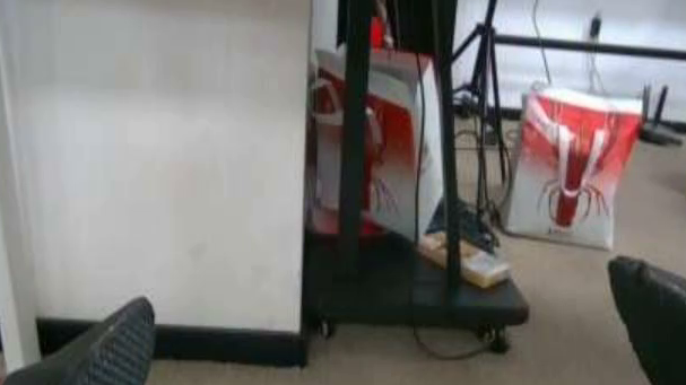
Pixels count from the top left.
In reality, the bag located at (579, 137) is 26.5cm wide.
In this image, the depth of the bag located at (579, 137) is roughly 143.1cm.
